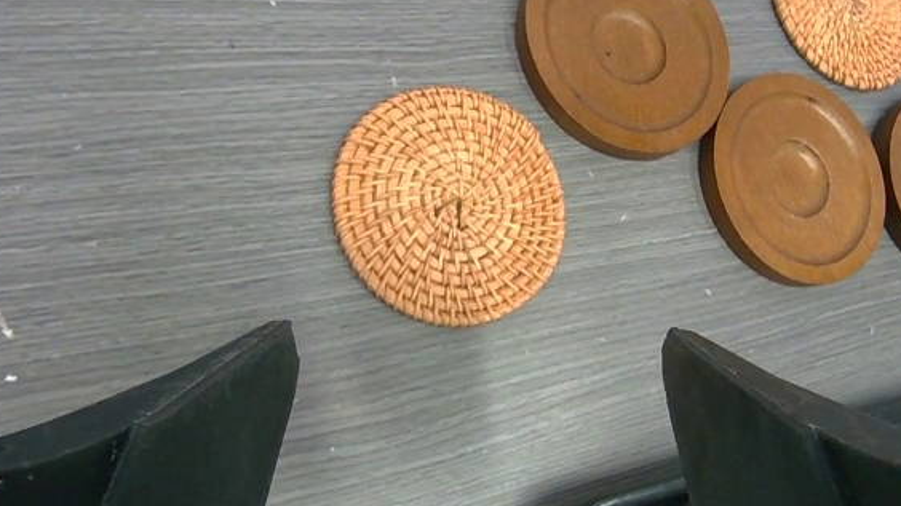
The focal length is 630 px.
**Does the woven coaster at pixel (449, 203) fit in 20cm of space side to side? True or false?**
True

